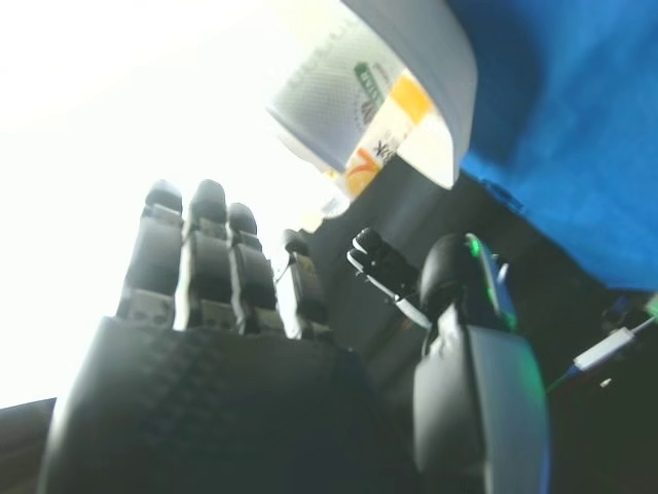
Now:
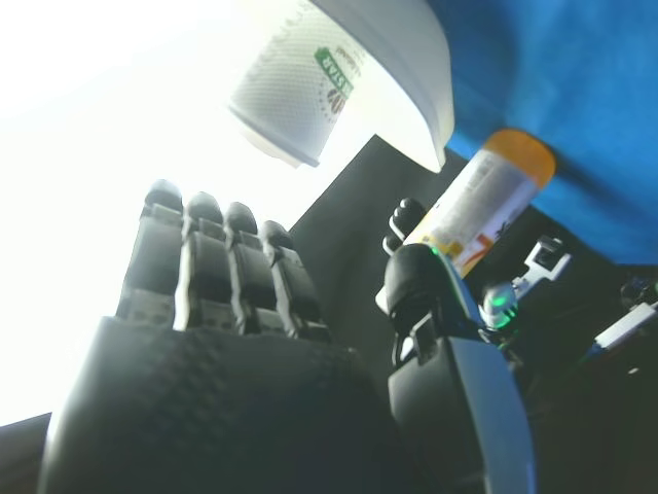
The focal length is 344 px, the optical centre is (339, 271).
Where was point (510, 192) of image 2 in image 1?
moved
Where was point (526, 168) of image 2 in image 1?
moved
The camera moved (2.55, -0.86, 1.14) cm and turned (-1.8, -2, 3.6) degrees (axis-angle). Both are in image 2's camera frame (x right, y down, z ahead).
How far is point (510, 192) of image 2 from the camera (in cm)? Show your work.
Match in image 1: it moved, so can't triangulate
Depth by eye: about 26.8 cm
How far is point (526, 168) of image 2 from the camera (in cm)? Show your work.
Match in image 1: it moved, so can't triangulate
Depth by eye: about 26.4 cm
